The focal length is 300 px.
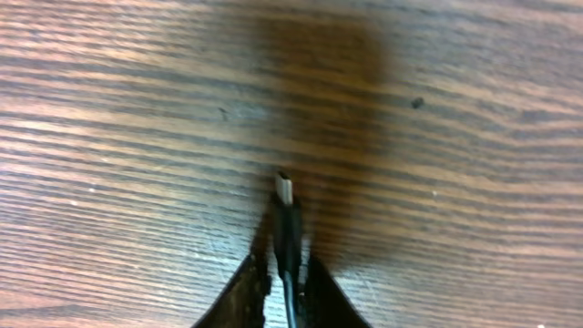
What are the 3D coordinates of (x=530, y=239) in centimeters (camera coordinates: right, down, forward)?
(7.0, 2.2, 8.5)

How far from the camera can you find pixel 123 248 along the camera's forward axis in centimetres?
9.9

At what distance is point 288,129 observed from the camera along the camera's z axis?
7.9cm

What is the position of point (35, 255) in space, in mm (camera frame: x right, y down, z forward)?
(-89, 33, 103)

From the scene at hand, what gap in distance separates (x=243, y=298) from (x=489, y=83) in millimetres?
77

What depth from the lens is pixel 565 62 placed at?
68 mm

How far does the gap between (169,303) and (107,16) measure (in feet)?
0.31

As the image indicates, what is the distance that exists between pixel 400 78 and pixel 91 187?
0.10 m

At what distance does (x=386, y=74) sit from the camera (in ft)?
0.24

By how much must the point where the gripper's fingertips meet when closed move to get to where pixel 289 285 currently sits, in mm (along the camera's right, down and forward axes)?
(0, 5, 0)

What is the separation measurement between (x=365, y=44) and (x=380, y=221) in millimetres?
49

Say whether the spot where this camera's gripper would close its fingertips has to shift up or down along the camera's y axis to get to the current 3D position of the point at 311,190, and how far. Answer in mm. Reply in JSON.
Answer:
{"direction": "up", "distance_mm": 27}

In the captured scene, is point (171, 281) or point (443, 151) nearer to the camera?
point (443, 151)

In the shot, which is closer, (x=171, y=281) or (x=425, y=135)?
(x=425, y=135)

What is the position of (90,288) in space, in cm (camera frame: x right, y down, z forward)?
(-7.2, 4.6, 10.7)

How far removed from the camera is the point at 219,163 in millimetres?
84

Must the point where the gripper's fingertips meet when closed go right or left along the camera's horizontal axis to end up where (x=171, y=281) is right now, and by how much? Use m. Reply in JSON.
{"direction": "left", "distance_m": 0.041}

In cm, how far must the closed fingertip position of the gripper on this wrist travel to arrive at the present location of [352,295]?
2.3

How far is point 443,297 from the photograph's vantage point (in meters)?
0.10

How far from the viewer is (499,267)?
3.51 inches

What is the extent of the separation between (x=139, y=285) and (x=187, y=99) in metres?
0.07

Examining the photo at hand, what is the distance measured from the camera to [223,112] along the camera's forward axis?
79 mm

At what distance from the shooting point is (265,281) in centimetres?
9.6

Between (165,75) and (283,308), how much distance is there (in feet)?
0.27
